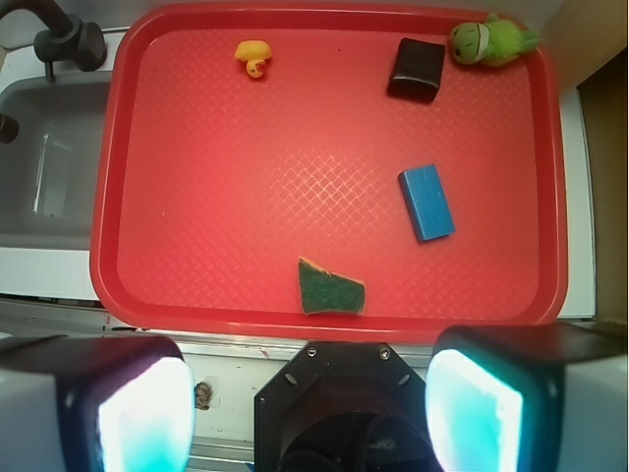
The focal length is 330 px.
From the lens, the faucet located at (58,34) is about 0.282 m away.
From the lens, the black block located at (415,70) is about 0.287 m away.
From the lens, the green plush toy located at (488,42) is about 0.282 m away.
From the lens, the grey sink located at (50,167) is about 0.315 m away.
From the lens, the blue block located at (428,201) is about 0.284 m away.
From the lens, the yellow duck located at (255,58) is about 0.297 m away.
